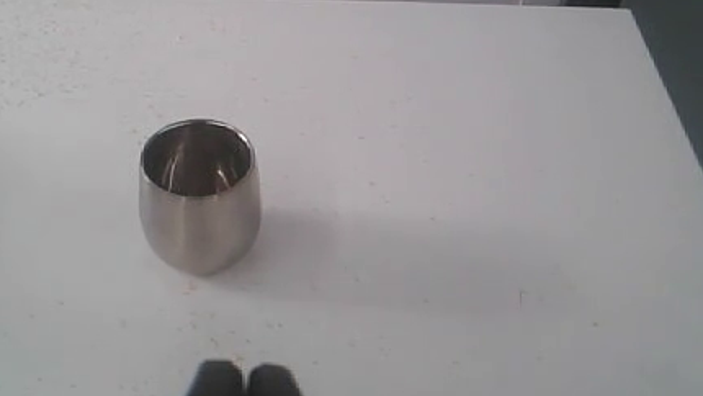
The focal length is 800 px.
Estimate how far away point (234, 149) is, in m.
0.481
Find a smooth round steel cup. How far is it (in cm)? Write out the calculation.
Pixel: (190, 174)
Endpoints: (200, 120), (200, 274)
Apparent size = 274 - 120 = 154 px
Real size: about 9.3 cm
Distance = focal length * real size / apparent size = 800 * 9.3 / 154 = 48.3 cm
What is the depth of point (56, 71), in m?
0.651
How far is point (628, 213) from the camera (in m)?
0.529
